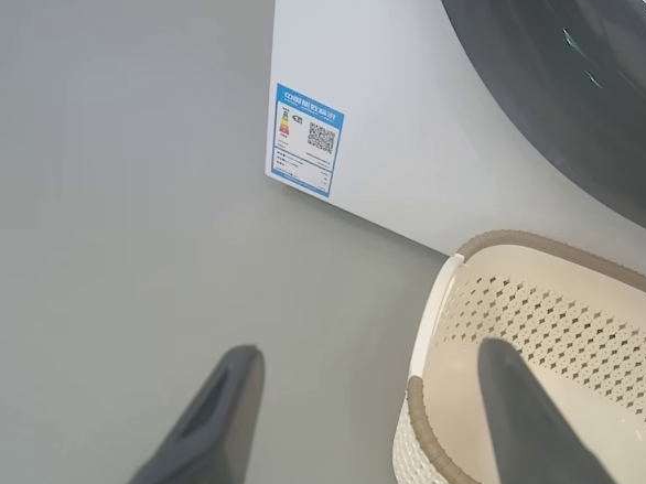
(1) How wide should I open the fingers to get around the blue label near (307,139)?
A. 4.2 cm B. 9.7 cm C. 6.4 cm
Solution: C
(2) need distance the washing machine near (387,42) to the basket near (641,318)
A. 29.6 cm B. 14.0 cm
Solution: A
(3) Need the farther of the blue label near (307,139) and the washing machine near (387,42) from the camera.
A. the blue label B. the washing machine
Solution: A
